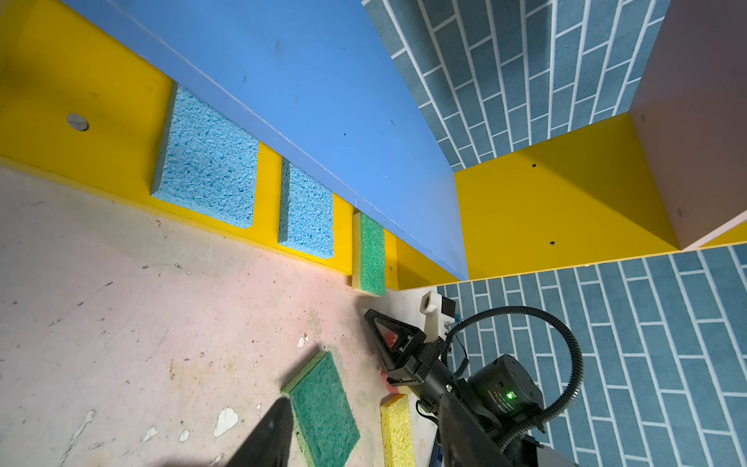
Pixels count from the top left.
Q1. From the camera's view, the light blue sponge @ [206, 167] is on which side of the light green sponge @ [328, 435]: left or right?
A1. left

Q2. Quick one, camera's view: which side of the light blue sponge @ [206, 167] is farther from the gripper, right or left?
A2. left

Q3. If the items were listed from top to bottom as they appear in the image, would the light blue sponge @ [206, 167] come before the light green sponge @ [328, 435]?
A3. yes

